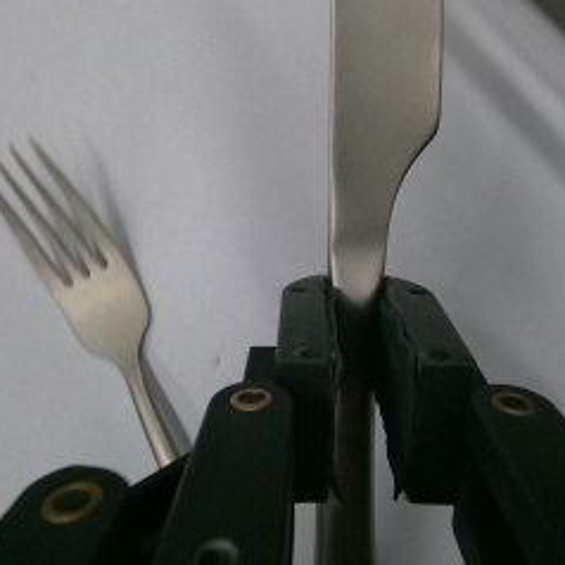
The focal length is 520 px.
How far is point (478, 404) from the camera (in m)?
0.07
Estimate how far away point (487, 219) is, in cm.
14.9
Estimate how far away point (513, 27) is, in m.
0.16
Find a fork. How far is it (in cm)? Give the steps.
Location: (86, 274)
Edge pixels: (67, 317), (134, 276)
Span in pixels = √((134 - 67)² + (317 - 276)²) = 79 px
Actual span ≈ 2.3 cm
Distance from the camera = focal length · actual span / span in pixels = 520 · 2.3 / 79 = 15.1 cm
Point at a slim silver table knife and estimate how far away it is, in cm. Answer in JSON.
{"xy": [388, 24], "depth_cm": 8.0}
